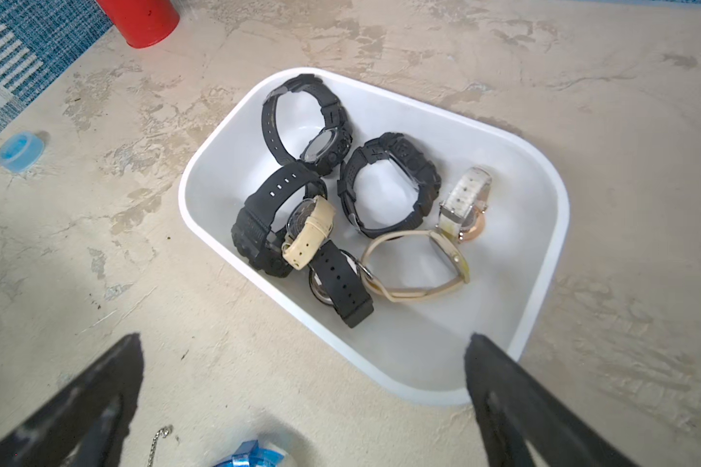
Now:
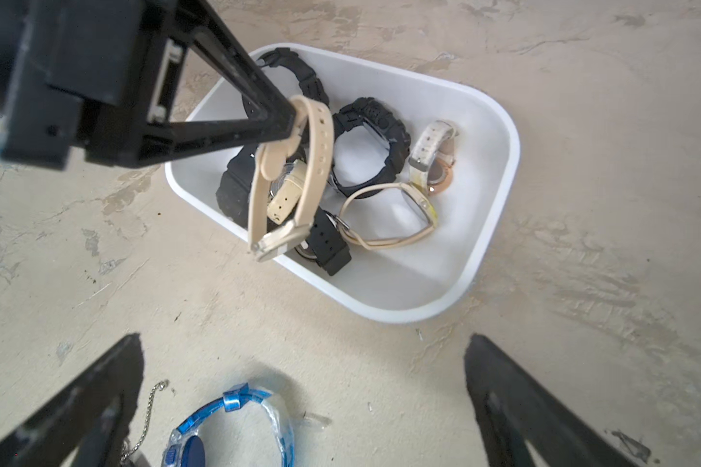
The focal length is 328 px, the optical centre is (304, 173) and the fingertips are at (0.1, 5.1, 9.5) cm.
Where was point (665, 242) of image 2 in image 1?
out of view
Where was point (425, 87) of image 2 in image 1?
[460, 128]
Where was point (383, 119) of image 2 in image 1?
[413, 160]
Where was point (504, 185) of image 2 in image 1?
[553, 248]
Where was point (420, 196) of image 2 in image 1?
[450, 246]
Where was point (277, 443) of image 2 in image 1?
out of view
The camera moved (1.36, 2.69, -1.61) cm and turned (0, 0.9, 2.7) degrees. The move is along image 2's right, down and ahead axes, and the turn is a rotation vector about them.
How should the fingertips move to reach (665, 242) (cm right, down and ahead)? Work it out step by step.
Match in image 1: out of view, so can't triangulate
Estimated depth ≈ 21.6 cm
Right of the camera ≈ 23.9 cm
Down from the camera ≈ 4.3 cm
Offset = (right, down, depth) − fingertips = (23.9, 4.3, 21.6) − (0.1, 5.1, 9.5) = (23.8, -0.8, 12.1) cm
Between the fingers? no
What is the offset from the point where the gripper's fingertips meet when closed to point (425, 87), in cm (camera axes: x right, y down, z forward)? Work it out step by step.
Match in image 1: (460, 128)
Lens distortion: small, but non-square pixels can throw off triangulation
Estimated depth ≈ 25.2 cm
Right of the camera ≈ 9.3 cm
Down from the camera ≈ -6.1 cm
Offset = (right, down, depth) − fingertips = (9.3, -6.1, 25.2) − (0.1, 5.1, 9.5) = (9.2, -11.2, 15.7) cm
Between the fingers? no
